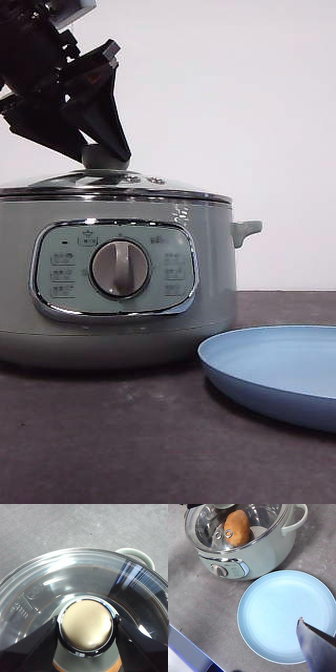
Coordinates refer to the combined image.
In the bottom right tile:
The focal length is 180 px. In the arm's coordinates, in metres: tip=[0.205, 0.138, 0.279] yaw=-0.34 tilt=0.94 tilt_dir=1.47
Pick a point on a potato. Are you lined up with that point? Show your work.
Potato: at (237, 528)
Spot straight below the gripper: (274, 670)
Gap right in the picture: about -0.044 m
Gap up in the picture: about 0.286 m
Picture right, in the arm's axes = (cos(yaw), sin(yaw)) = (cos(-0.34), sin(-0.34)) = (0.943, -0.333)
Picture up, in the arm's axes = (-sin(yaw), cos(yaw)) = (0.333, 0.943)
Move = gap right * picture right + gap up * picture up = -0.044 * (0.943, -0.333) + 0.286 * (0.333, 0.943) = (0.054, 0.284) m
Target = tip + move = (0.205, 0.138) + (0.054, 0.284) = (0.259, 0.422) m
Length of the move = sqrt(0.054^2 + 0.284^2) = 0.289 m
Lined up (within 0.02 m)? 0.289 >= 0.02, so no
